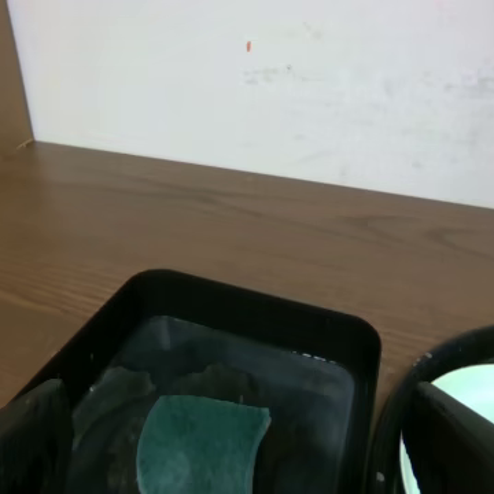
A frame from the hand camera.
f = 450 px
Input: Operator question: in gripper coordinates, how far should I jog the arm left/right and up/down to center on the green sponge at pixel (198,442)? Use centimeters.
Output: Left by 2.1 cm, down by 12.2 cm
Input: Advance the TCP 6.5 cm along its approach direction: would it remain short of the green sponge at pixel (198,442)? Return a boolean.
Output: True
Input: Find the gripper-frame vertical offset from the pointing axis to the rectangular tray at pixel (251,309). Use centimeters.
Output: Down by 11.7 cm
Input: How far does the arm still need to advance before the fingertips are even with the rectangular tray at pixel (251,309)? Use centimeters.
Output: ~21.0 cm
